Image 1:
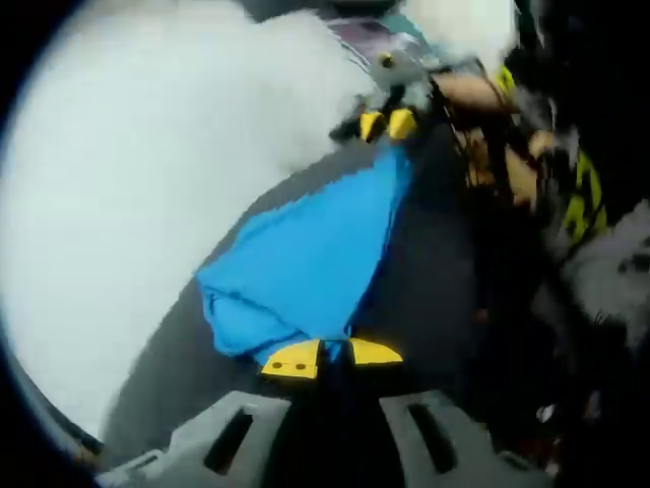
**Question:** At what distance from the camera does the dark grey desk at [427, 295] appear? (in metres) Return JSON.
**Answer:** {"estimate_m": 0.123}

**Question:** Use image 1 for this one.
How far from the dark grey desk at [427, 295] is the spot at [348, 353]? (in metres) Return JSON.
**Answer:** {"estimate_m": 0.063}

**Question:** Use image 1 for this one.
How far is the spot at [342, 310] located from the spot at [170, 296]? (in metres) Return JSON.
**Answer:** {"estimate_m": 0.636}

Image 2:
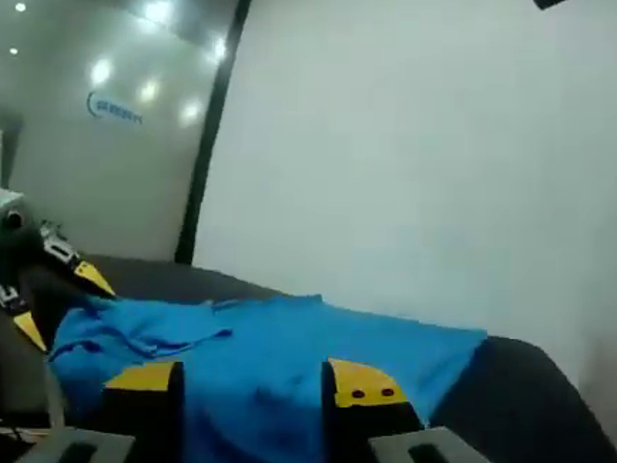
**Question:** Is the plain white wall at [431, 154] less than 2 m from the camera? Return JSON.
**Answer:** {"estimate": true}

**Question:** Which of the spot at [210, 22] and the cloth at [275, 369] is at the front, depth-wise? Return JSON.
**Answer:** {"estimate": "cloth at [275, 369]"}

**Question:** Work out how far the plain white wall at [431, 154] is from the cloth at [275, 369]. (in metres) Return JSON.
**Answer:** {"estimate_m": 0.679}

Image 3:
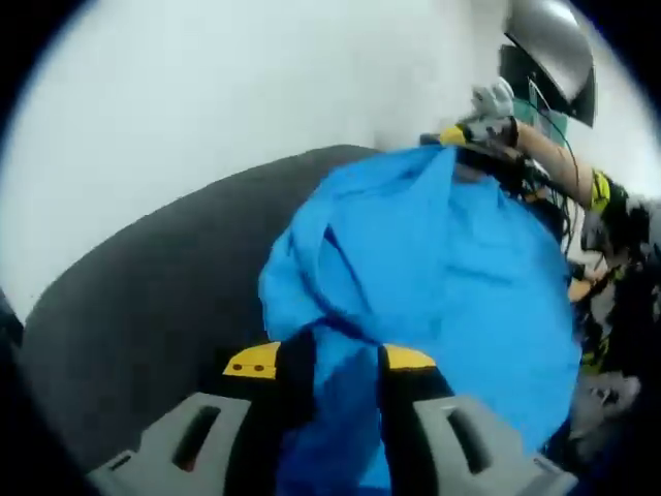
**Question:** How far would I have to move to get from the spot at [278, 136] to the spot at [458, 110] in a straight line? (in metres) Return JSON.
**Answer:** {"estimate_m": 1.621}

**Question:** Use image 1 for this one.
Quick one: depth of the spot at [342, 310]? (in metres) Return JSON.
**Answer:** {"estimate_m": 0.131}

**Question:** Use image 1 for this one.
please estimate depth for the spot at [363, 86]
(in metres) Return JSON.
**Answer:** {"estimate_m": 1.615}

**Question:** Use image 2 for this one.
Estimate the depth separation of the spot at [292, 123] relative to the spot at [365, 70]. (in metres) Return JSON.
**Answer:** {"estimate_m": 0.142}

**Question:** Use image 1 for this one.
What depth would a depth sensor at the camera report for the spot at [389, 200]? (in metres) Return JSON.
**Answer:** {"estimate_m": 0.196}

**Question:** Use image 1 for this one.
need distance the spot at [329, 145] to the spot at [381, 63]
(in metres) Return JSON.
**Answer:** {"estimate_m": 1.079}

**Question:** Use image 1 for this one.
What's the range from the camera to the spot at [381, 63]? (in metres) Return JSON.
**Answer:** {"estimate_m": 0.218}

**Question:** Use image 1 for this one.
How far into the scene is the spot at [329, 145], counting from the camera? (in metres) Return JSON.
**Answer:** {"estimate_m": 1.235}

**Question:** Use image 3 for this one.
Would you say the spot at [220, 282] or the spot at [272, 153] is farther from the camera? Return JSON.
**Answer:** {"estimate": "spot at [272, 153]"}

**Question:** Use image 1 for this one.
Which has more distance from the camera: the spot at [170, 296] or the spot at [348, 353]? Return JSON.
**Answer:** {"estimate": "spot at [170, 296]"}

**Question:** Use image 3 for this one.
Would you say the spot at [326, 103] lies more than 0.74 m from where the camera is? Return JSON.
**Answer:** {"estimate": false}

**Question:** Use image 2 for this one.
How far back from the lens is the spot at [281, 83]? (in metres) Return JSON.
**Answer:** {"estimate_m": 1.082}

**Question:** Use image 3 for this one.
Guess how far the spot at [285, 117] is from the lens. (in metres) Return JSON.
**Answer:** {"estimate_m": 0.508}

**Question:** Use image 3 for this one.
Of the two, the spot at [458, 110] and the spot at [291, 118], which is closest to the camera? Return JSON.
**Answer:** {"estimate": "spot at [291, 118]"}

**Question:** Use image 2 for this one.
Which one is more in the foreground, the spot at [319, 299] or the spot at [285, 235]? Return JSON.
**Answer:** {"estimate": "spot at [319, 299]"}

